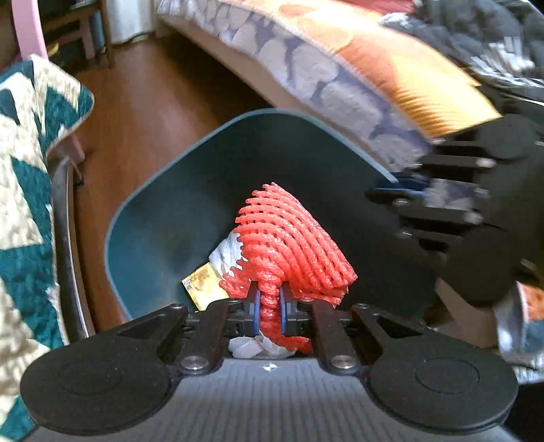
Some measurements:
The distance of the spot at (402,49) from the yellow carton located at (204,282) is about 16.1 inches.
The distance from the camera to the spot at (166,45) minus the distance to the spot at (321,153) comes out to 32.8 inches.
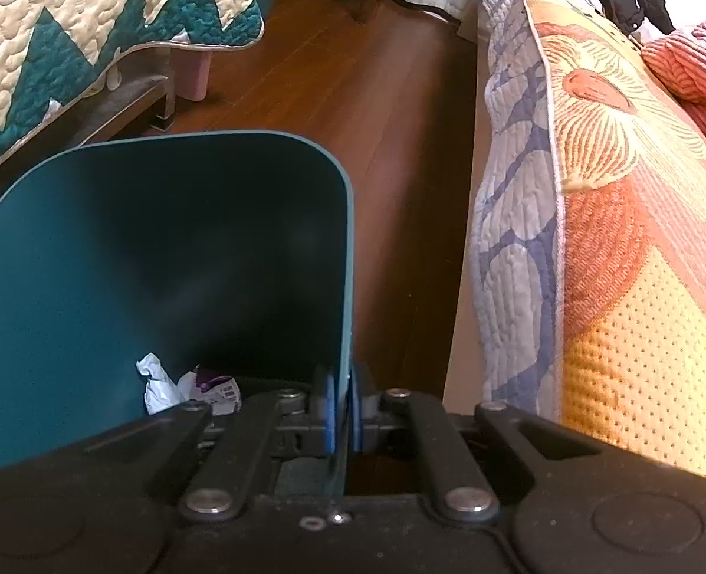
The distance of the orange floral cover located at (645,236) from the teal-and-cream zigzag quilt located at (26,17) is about 18.6 inches.
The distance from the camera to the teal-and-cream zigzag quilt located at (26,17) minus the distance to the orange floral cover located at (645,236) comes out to 1.8 inches.
